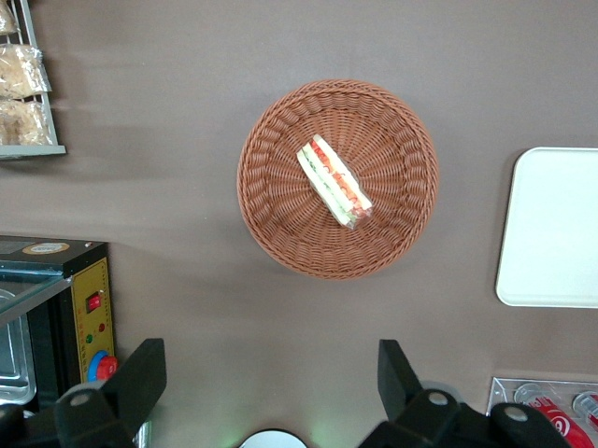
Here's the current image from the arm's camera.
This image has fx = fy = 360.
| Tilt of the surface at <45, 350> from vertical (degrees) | 78 |
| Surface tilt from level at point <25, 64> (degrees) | 16 |
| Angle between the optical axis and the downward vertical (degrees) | 13 |
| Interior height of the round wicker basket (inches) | 2 |
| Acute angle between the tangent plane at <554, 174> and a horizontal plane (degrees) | 0 |
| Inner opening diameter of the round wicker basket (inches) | 11 |
